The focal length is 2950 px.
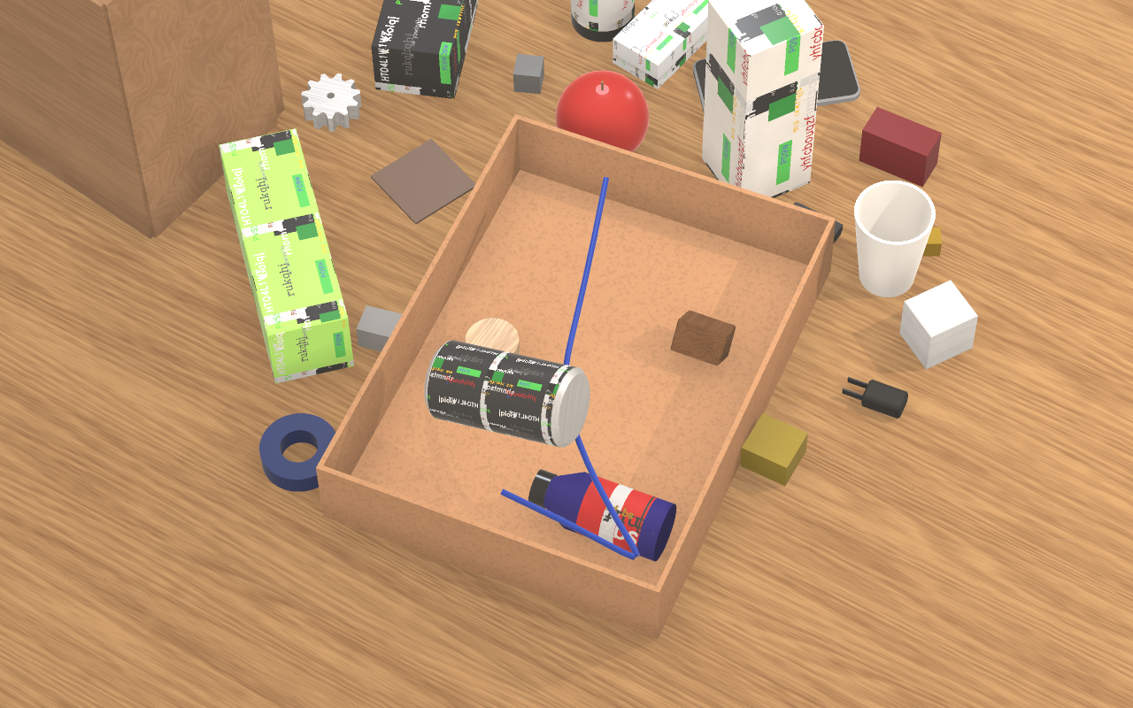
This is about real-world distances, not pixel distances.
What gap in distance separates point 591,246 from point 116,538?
466 mm

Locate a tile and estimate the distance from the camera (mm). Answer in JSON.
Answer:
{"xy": [423, 181], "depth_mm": 2642}

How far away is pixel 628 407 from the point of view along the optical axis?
2.501m

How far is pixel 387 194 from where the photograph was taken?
8.652 feet

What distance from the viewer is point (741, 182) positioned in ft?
8.481

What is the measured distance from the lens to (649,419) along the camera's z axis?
2.493 meters

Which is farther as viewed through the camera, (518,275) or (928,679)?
(518,275)

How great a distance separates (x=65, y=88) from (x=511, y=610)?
59.0 cm

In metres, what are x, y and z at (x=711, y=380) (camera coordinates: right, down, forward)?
(0.123, 0.023, 2.515)

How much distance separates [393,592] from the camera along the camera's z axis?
2.404 metres

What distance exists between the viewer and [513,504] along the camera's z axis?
2.447 meters

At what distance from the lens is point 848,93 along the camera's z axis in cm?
268.7

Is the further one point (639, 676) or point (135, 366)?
point (135, 366)

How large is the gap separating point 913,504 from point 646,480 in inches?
8.77

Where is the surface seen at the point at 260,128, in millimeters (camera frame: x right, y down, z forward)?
(-276, -204, 2664)

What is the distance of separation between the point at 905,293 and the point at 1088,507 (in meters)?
0.259

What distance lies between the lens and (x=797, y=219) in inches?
99.90
